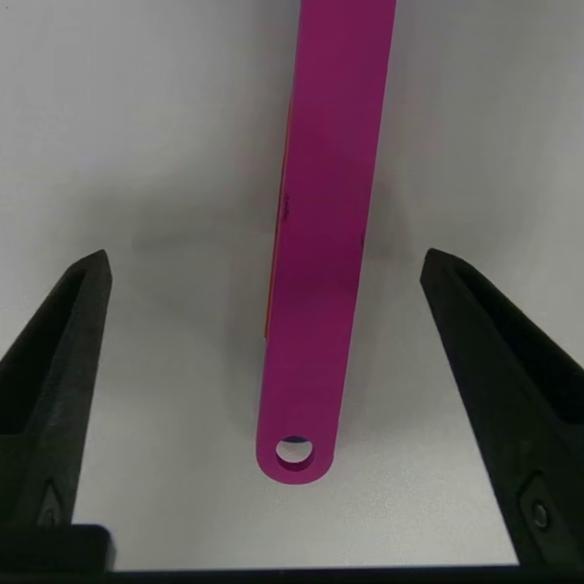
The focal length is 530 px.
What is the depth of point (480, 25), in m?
0.12
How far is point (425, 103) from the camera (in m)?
0.13
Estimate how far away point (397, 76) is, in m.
0.13
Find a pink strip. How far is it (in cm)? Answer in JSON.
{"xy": [345, 25], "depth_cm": 10.9}
